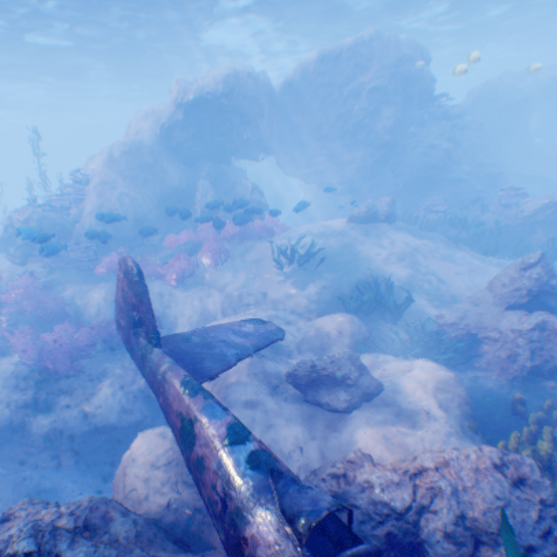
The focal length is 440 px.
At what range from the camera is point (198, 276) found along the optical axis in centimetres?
1569

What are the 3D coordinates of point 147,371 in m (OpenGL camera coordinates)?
(-2.21, -1.57, -6.99)

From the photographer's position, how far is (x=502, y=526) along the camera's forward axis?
4.76m

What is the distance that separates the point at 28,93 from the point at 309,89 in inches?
1265

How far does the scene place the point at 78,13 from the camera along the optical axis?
23532 mm

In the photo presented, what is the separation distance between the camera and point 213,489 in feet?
15.6

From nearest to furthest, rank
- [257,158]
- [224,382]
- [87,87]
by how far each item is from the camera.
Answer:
1. [224,382]
2. [257,158]
3. [87,87]

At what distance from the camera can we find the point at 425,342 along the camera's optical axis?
38.7 feet

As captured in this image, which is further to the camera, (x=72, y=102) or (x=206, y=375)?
(x=72, y=102)

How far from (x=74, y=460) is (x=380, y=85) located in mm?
21060

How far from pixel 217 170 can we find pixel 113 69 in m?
21.0

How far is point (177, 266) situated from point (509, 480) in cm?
1261

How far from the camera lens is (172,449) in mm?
6424

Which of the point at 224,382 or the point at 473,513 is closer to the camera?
the point at 473,513

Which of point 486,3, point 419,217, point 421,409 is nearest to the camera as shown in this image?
point 421,409

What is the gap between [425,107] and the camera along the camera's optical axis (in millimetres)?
24597

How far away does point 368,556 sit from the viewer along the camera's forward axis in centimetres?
367

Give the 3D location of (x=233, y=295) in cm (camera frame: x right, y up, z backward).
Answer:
(-155, -66, -1461)

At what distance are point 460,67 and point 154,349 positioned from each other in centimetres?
2176

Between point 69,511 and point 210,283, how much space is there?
10.7 meters

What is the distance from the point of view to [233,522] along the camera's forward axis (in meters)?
4.31

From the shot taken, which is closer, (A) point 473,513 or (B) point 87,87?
(A) point 473,513

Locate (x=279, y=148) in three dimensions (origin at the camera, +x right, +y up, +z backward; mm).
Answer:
(-162, 6757, -25178)
